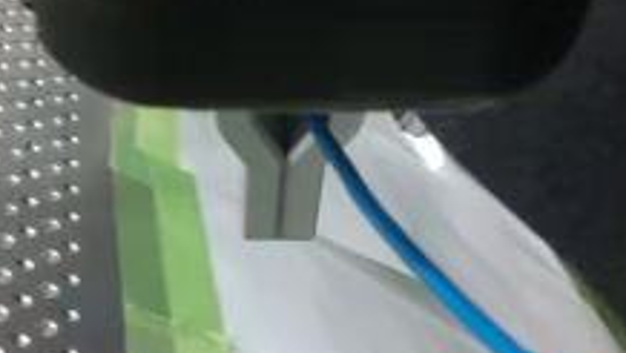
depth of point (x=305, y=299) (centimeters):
45.3
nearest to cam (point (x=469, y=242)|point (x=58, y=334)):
point (x=58, y=334)
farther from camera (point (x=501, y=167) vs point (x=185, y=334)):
point (x=501, y=167)
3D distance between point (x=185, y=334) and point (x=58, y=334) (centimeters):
6.2
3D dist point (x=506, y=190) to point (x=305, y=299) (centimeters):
37.5
